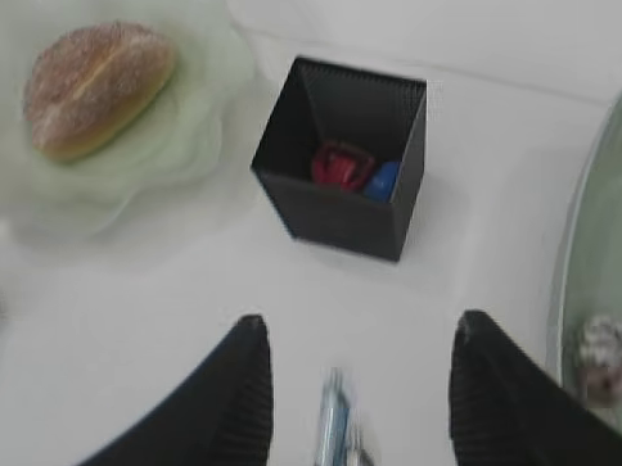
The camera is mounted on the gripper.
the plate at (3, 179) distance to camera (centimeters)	42
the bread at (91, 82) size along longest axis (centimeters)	10
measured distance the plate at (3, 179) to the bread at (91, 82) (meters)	0.09
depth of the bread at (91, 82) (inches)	16
